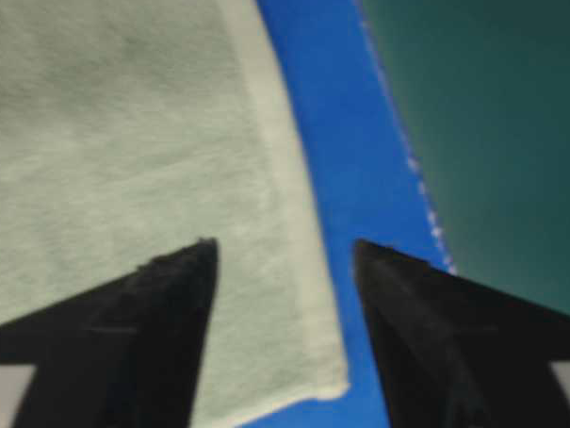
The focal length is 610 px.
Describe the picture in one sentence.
A dark two-fingered gripper is held over the corner of a pale grey-green cloth with a hemmed edge, next to a blue strip and a dark green area.

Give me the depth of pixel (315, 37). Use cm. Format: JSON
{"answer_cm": 30.4}

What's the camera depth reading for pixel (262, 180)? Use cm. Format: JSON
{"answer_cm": 29.8}

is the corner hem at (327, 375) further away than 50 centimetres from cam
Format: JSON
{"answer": false}

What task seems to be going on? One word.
Folding

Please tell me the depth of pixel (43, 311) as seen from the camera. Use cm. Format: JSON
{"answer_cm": 9.5}

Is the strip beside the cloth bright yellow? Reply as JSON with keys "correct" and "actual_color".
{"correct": false, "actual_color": "blue"}

